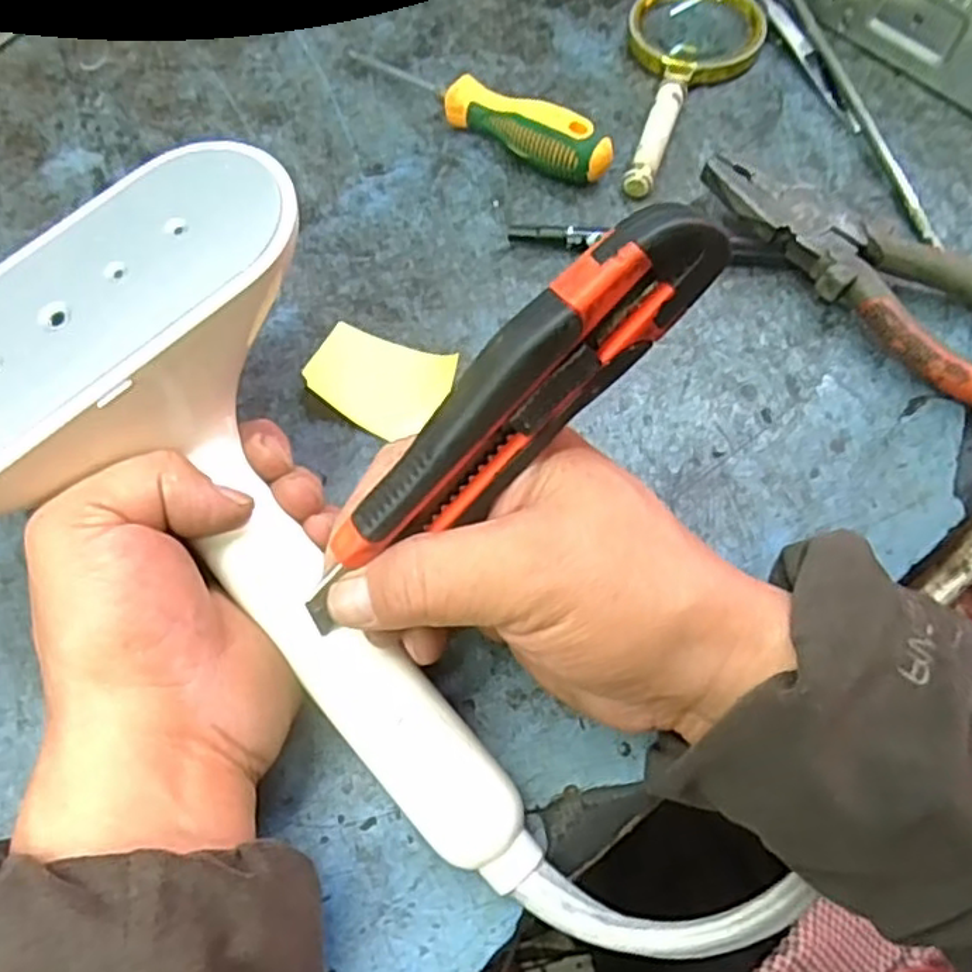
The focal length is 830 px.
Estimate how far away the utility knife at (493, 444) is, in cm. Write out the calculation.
Edges: (700, 212), (308, 612)
True size across the view ≈ 16.4 cm
Size in pixels = sqrt((700 - 308)^2 + (612 - 212)^2) = 560 px
Distance from the camera = focal length * true size / size in pixels = 830 * 16.4 / 560 = 24.3 cm
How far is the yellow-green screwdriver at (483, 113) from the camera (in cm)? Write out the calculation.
Edges: (353, 51), (602, 177)
True size across the view ≈ 13.6 cm
Size in pixels = sqrt((602 - 353)^2 + (177 - 51)^2) = 279 px
Distance from the camera = focal length * true size / size in pixels = 830 * 13.6 / 279 = 40.5 cm
